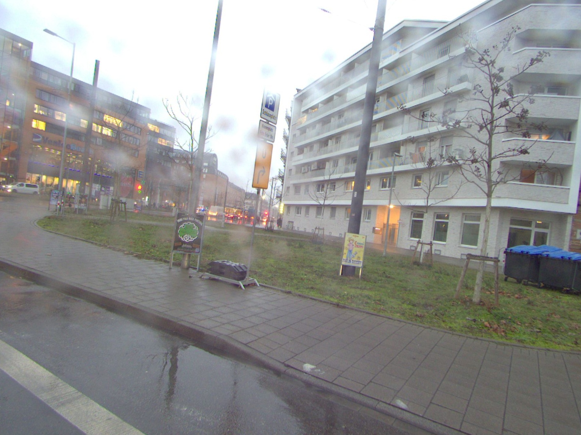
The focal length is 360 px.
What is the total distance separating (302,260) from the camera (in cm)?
1279

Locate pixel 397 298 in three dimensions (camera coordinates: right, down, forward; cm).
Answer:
(240, 176, 792)

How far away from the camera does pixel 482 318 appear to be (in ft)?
21.9

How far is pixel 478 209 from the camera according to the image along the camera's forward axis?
25.7 meters

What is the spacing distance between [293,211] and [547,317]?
4885 cm

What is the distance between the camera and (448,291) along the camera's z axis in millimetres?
9337

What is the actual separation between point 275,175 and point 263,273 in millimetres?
2848

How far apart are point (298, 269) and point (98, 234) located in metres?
7.77

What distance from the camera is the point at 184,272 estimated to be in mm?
8045

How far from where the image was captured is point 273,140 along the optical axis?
24.0ft

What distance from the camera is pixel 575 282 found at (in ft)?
40.3

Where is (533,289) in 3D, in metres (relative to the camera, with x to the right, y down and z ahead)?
(8.69, 2.50, 12.64)

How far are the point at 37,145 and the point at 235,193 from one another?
300ft

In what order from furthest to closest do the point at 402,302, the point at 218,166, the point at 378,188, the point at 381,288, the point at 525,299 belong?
the point at 378,188, the point at 525,299, the point at 381,288, the point at 402,302, the point at 218,166

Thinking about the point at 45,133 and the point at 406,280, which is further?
the point at 45,133

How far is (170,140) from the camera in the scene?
1285cm

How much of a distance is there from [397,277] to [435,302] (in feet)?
10.9

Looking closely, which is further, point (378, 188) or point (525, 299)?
point (378, 188)

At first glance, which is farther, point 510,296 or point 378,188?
point 378,188

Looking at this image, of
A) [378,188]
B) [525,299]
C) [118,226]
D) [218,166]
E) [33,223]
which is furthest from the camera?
[378,188]

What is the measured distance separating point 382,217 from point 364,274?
1060 inches

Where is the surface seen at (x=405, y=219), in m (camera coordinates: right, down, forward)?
(10.53, 0.21, 32.59)

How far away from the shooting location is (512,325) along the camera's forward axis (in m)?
6.50
